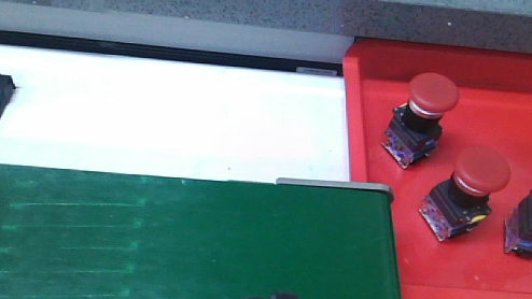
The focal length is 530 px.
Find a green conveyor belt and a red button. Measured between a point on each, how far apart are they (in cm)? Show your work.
Green conveyor belt: pixel (84, 292), depth ≈ 29.9 cm
Red button: pixel (480, 168), depth ≈ 35.9 cm
Offset across the image ≈ 25.7 cm
Depth offset = 35.9 - 29.9 = 6.0 cm
Straight-line distance = √(offset across the image² + depth offset²) = √(25.7² + 6.0²) = 26.4 cm
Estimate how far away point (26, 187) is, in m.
0.330
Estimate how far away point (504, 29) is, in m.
0.441
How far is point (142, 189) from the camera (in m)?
0.337
